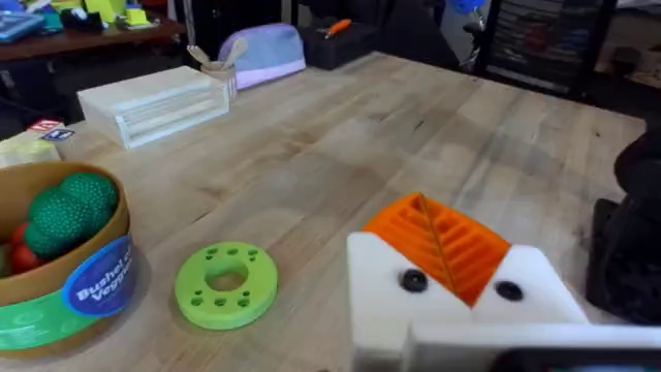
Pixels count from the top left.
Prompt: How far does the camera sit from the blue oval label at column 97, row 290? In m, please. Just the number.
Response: 0.270

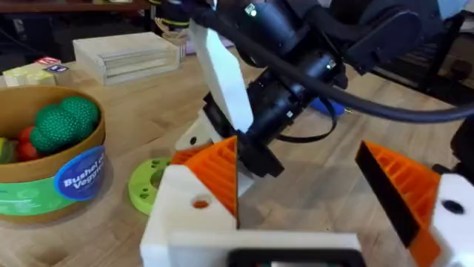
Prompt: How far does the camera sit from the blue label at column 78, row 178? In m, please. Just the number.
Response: 0.269

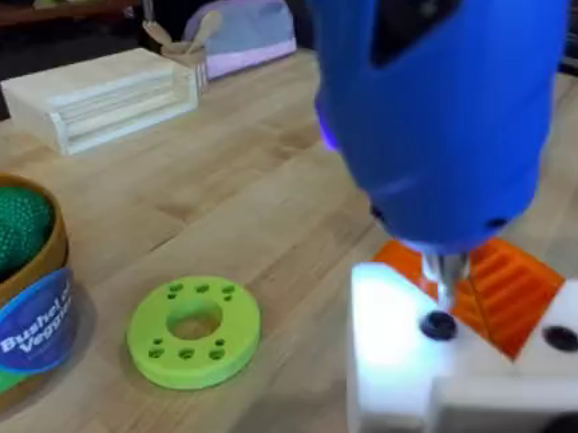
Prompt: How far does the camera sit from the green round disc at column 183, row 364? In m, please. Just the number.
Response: 0.307

